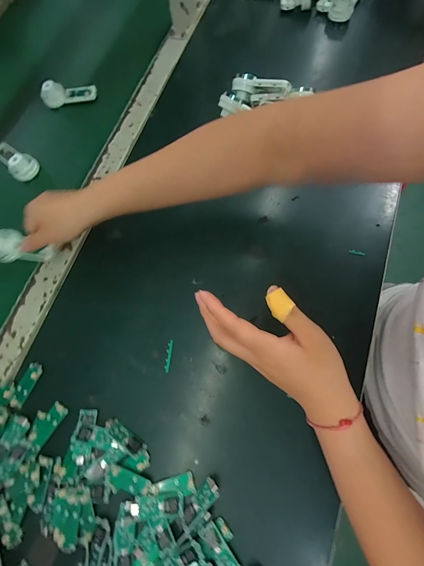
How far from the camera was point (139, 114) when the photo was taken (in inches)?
17.64

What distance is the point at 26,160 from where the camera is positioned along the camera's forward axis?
1.355 feet

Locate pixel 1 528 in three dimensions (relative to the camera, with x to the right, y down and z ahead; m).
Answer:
(-0.216, 0.252, 0.270)

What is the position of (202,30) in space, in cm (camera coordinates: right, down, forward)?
(-1.8, -46.6, 48.9)

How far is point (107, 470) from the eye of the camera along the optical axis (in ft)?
0.935

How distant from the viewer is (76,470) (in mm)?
285

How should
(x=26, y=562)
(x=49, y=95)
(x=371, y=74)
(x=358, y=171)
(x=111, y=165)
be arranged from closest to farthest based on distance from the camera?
(x=358, y=171) → (x=26, y=562) → (x=111, y=165) → (x=49, y=95) → (x=371, y=74)

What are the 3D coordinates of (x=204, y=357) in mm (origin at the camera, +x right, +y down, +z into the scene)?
(-9, 91, 318)

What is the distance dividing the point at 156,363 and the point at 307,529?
0.231 meters

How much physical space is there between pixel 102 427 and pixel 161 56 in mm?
607

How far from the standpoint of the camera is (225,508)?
271 millimetres

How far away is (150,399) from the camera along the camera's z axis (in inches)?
12.19

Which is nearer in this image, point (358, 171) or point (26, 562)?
point (358, 171)

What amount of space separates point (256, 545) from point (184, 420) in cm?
13.7

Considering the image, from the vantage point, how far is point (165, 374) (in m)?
0.316

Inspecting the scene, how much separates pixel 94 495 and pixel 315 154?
40.2 cm

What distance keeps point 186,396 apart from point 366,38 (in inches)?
28.23

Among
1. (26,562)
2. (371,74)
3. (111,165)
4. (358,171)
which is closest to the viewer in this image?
(358,171)

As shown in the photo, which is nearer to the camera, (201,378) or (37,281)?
(201,378)

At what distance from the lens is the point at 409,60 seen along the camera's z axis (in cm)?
51.8

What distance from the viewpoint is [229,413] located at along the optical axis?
296 mm

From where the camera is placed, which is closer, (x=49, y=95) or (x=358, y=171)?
(x=358, y=171)

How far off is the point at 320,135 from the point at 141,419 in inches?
13.48
